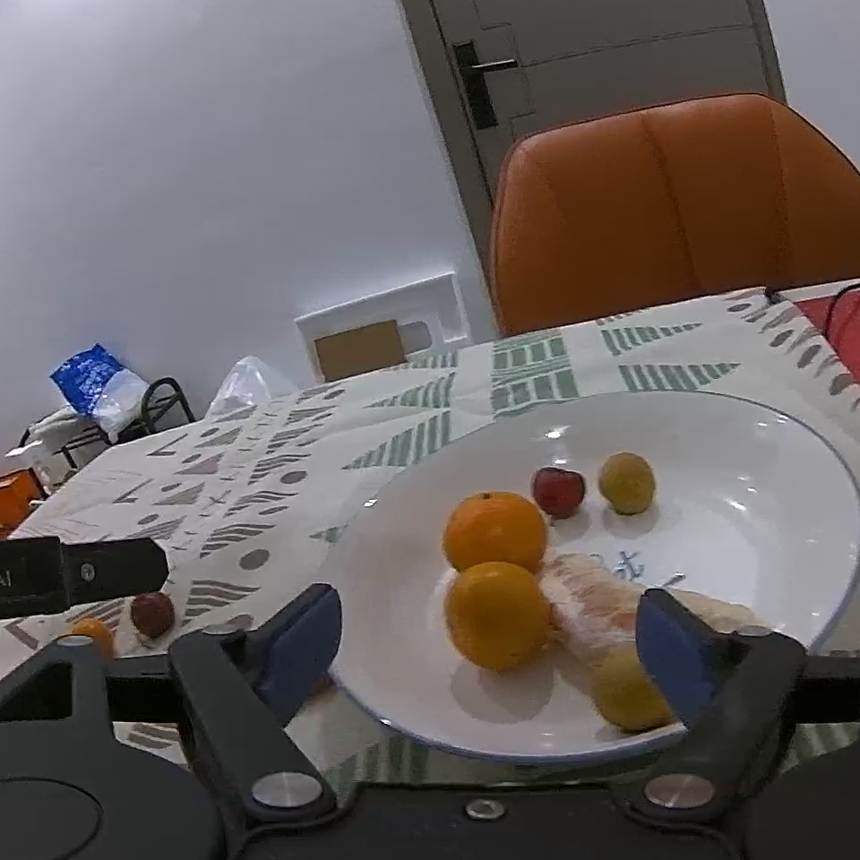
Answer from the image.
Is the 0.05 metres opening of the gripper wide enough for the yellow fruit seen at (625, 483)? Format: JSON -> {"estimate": true}
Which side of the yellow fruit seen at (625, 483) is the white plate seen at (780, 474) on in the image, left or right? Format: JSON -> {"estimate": "right"}
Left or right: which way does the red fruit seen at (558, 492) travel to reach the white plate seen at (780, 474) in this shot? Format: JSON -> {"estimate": "right"}
